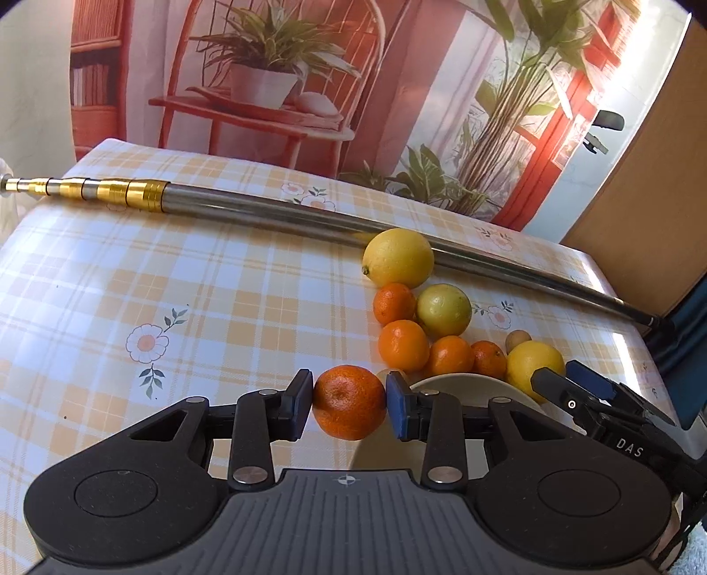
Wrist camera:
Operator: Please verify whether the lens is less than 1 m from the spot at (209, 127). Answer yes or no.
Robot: yes
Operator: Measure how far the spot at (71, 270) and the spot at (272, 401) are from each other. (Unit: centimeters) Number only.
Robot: 23.4
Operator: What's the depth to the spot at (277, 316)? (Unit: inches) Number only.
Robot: 9.5
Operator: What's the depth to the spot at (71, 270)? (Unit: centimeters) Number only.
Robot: 20.2
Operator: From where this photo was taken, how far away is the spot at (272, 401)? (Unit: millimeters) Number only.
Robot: 101
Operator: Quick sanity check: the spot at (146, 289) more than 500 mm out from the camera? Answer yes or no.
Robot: no
